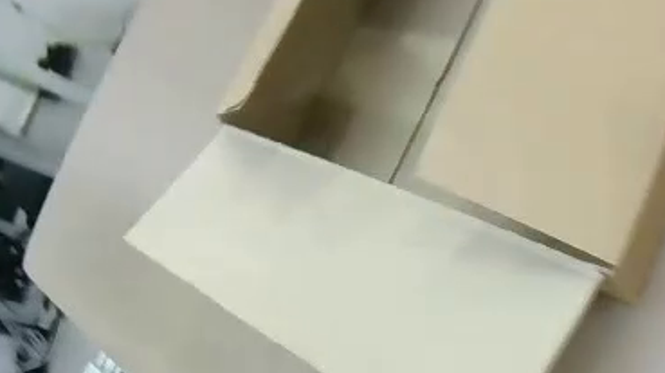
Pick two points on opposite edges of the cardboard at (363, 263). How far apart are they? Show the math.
Actual size ~ 12.6 cm
Endpoints: (303, 359), (408, 192)
Size in the image = sqrt((408 - 303)**2 + (359 - 192)**2) = 197 px
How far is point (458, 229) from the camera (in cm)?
39.0
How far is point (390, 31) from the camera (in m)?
0.588
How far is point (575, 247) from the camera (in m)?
0.341
